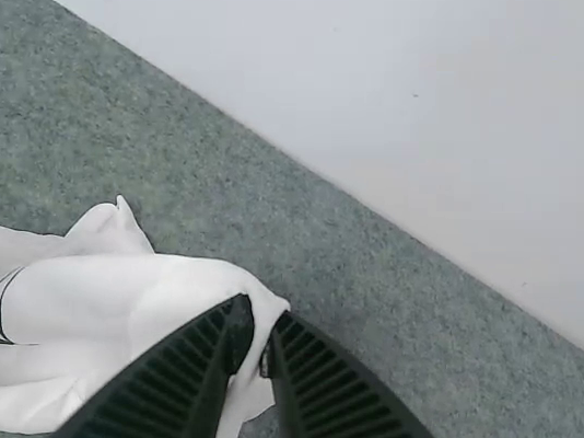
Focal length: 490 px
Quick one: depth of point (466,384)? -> 45 centimetres
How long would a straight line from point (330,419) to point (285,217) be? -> 35 centimetres
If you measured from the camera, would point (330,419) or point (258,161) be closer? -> Point (330,419)
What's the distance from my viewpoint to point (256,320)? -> 13 centimetres
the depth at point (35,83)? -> 38 centimetres
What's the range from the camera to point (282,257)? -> 42 centimetres
